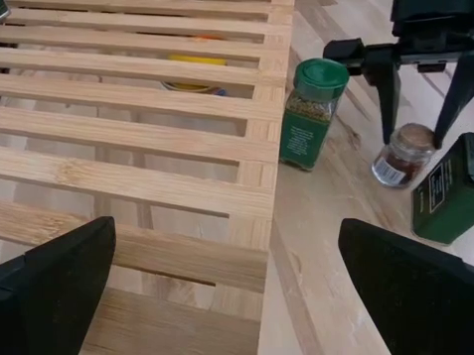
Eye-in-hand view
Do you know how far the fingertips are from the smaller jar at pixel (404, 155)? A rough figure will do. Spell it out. Ten inches.
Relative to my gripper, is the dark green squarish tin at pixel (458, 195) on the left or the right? Right.
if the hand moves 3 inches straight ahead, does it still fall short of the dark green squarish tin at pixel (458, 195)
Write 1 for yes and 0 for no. 1
